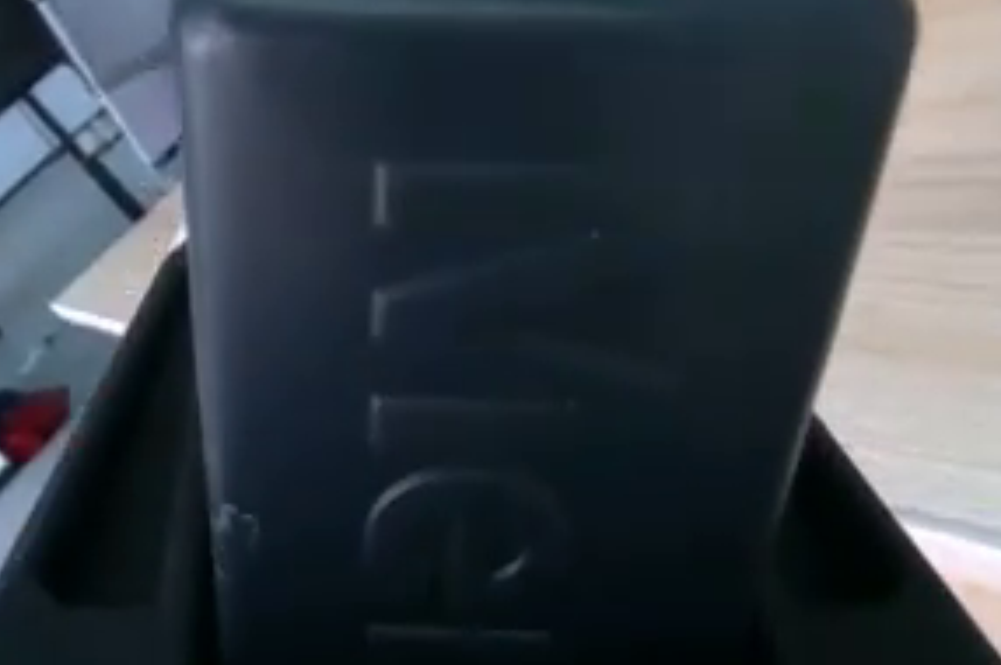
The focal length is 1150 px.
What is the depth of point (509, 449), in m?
0.07
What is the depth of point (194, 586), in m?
0.08
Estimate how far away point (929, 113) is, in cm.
40.9
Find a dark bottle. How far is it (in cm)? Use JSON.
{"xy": [547, 33], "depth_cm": 5.4}
